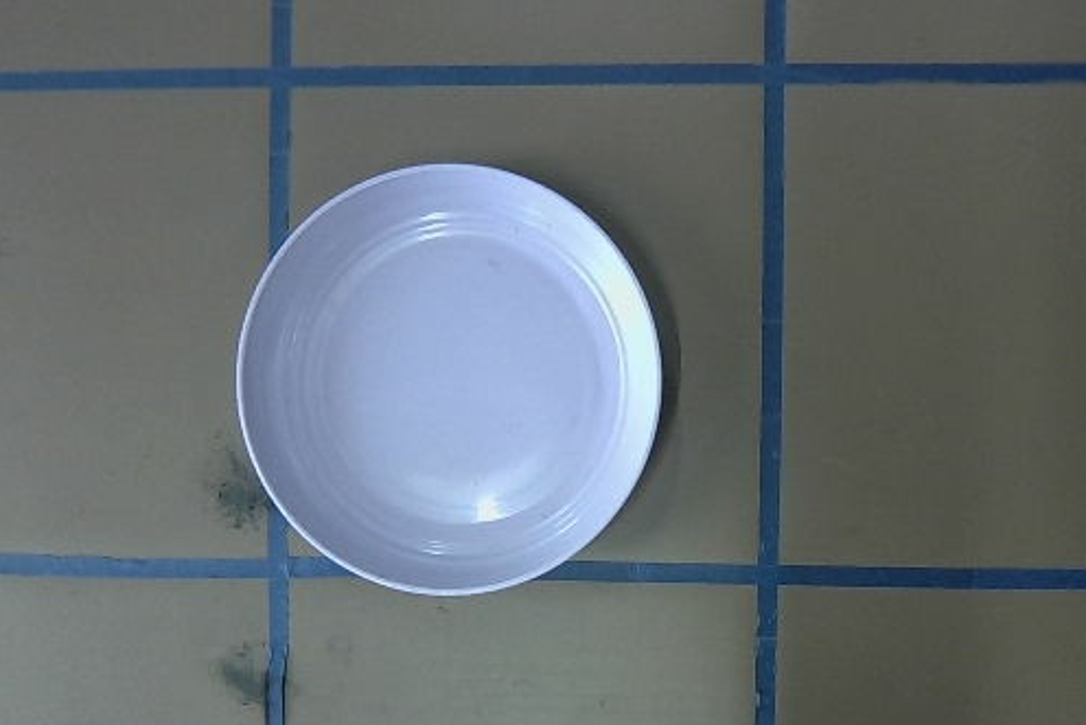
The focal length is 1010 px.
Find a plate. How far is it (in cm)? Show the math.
Pixel: (447, 360)
Opposite edges: (448, 165), (448, 594)
Span in the image = 594 - 165 = 429 px
Actual span ~ 19.6 cm
Distance from the camera = focal length * actual span / span in the image = 1010 * 19.6 / 429 = 46.1 cm
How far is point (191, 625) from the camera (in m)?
0.49
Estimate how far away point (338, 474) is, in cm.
48.1
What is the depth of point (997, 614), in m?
0.48
